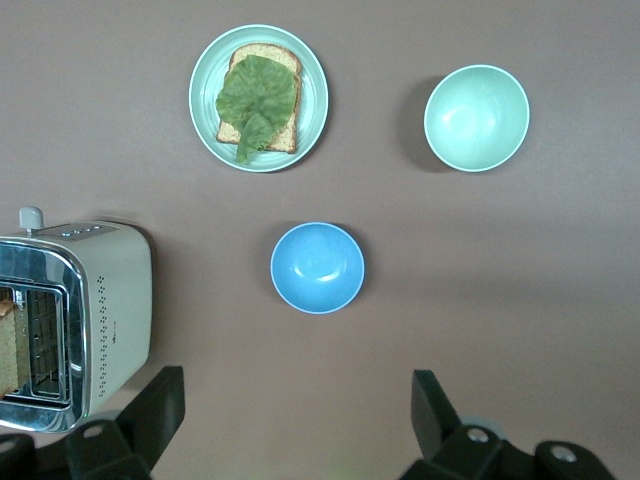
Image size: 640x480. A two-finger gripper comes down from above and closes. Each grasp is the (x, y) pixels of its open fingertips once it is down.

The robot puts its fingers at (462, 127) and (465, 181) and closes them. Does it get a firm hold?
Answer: Yes

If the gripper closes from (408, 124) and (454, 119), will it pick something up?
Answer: Yes

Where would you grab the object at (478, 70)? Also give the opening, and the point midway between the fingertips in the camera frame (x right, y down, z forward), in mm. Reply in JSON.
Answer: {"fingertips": [[466, 122], [473, 184]], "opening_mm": 86, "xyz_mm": [204, -125, 537]}

